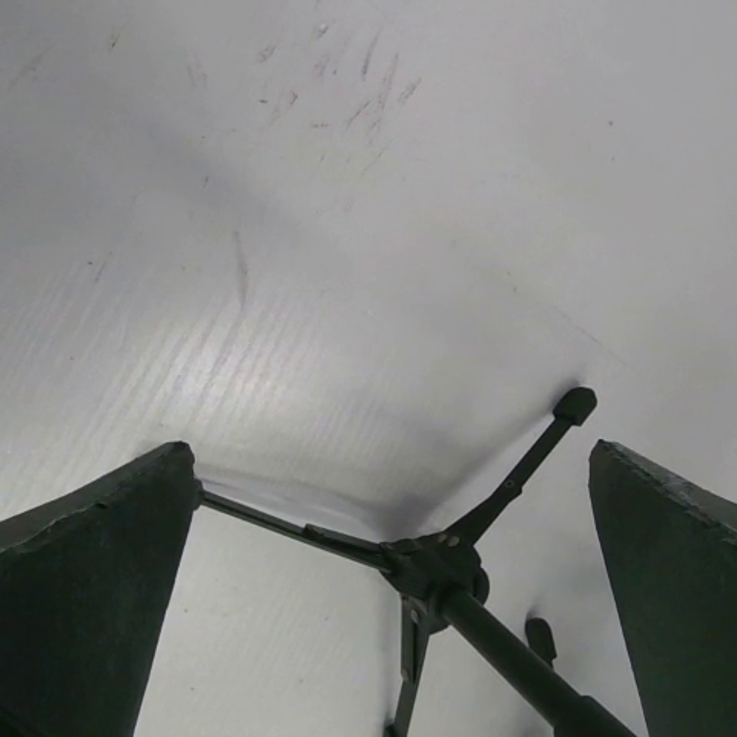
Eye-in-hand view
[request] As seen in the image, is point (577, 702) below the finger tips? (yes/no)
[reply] yes
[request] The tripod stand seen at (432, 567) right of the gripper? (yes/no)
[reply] yes
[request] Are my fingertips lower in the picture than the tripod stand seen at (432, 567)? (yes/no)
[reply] no
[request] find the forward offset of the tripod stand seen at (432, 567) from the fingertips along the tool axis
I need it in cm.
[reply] ~3.6 cm
